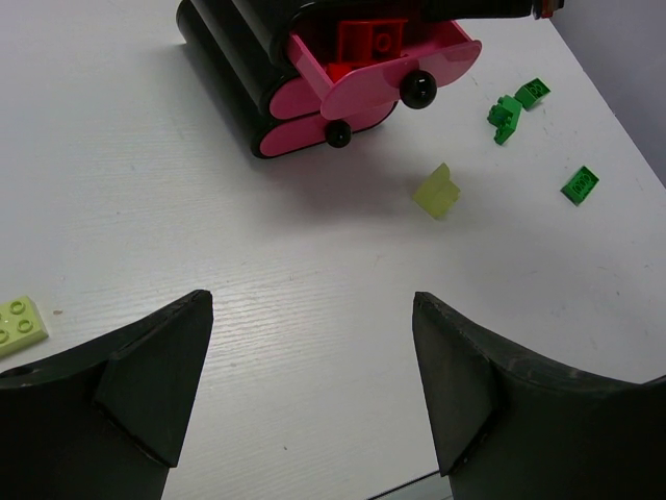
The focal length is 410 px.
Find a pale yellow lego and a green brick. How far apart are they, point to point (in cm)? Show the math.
Pale yellow lego: pixel (438, 193), depth ≈ 46.2 cm
Green brick: pixel (581, 184), depth ≈ 57.4 cm
Gap across the image ≈ 23.7 cm
Depth gap = 57.4 − 46.2 = 11.2 cm
Total distance = √(gap across the image² + depth gap²) = √(23.7² + 11.2²) = 26.2 cm
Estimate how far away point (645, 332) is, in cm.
50.5
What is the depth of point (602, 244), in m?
0.551
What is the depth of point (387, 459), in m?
0.355
